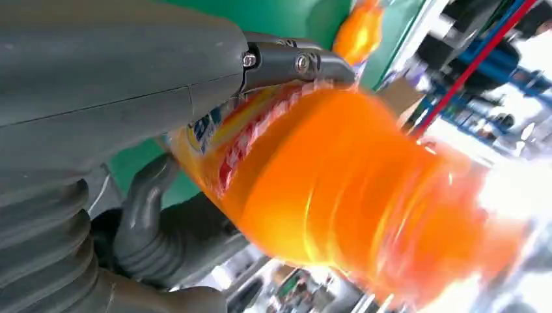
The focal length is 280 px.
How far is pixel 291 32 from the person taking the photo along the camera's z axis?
0.436 meters

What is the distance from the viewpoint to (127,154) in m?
0.356

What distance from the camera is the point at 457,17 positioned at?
2.837 feet

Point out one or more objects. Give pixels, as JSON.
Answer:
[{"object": "bottle", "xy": [339, 183]}]
